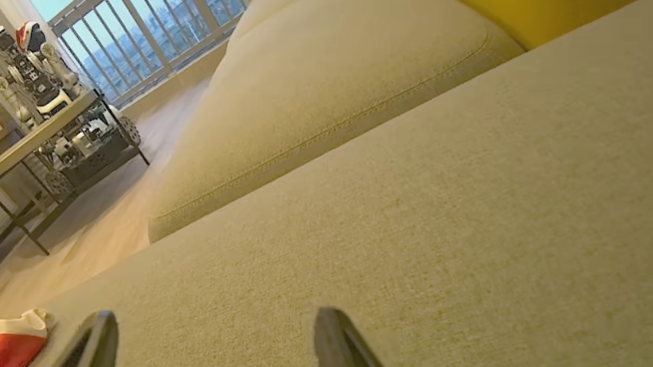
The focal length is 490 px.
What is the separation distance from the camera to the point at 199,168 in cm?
74.8

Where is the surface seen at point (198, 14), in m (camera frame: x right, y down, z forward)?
(-0.997, -1.310, 4.016)

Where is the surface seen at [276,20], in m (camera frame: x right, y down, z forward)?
(-0.143, -0.439, 1.454)

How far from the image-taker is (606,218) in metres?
0.25

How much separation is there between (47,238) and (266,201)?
242.2cm

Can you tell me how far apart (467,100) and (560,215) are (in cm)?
18.4

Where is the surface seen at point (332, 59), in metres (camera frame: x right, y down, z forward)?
(0.004, -0.185, 0.821)

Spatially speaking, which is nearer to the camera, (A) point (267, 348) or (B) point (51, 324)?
(A) point (267, 348)

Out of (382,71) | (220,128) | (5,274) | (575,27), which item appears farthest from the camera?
(5,274)

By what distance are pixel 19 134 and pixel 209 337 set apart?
11.525 feet

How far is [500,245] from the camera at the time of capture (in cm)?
26.6

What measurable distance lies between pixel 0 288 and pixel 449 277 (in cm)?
246.3

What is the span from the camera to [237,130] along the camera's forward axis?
77.6 cm

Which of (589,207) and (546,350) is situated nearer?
(546,350)

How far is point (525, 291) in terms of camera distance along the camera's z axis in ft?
0.78

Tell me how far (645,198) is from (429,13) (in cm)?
62.0

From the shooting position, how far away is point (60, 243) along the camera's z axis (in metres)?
2.18

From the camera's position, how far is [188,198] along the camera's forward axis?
0.71 meters

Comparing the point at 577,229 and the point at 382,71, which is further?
the point at 382,71

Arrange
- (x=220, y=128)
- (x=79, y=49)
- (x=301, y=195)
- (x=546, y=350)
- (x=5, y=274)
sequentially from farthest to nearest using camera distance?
(x=79, y=49) → (x=5, y=274) → (x=220, y=128) → (x=301, y=195) → (x=546, y=350)

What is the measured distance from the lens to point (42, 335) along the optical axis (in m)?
0.41

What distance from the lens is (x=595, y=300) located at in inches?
8.65

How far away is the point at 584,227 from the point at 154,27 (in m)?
4.25
